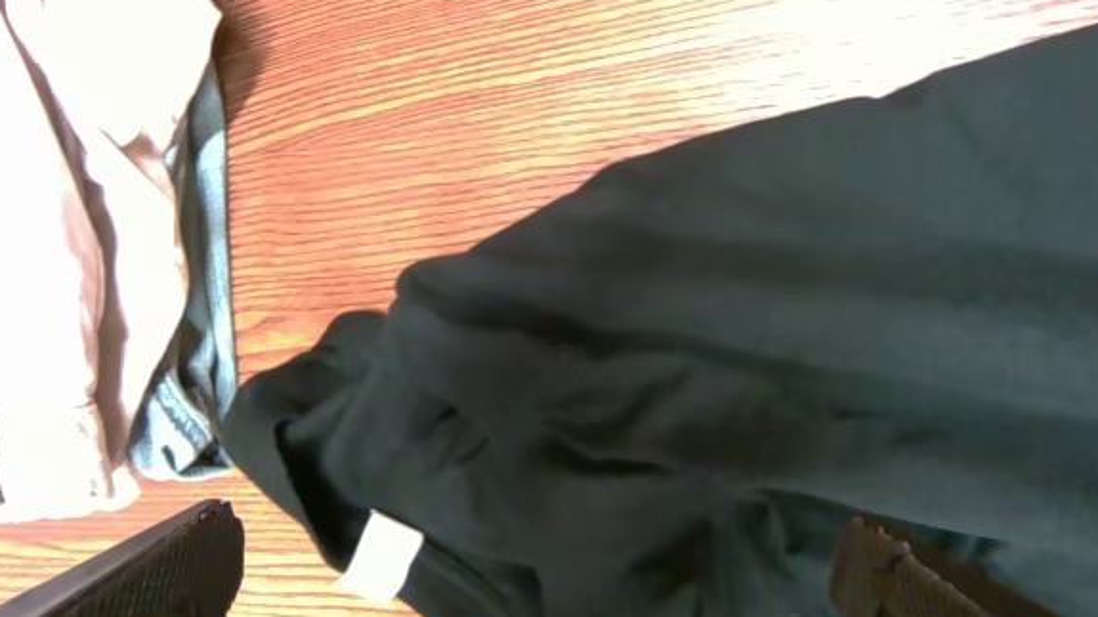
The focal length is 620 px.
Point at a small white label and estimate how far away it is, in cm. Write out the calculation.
Position in the image: (390, 543)
Edges: (355, 549), (406, 574)
Size in pixels = √((406 - 355)² + (574 - 549)²) = 57 px
Actual size ≈ 2.6 cm
Depth = focal length · actual size / size in pixels = 620 · 2.6 / 57 = 28.3 cm
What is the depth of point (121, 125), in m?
0.25
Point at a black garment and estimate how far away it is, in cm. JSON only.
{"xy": [810, 327], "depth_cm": 23.1}
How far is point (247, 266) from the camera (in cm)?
30.7
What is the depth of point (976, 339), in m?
0.22
